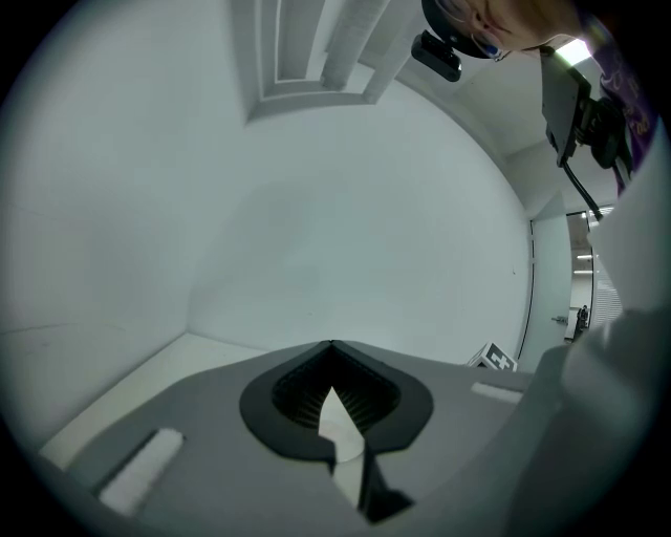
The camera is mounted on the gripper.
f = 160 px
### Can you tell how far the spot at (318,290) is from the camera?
52.7cm

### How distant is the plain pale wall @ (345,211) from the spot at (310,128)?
40.0cm

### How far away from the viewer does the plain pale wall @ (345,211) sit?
55.8cm

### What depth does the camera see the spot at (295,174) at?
51.3cm

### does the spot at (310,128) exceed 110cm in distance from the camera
no

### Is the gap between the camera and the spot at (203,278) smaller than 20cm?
no

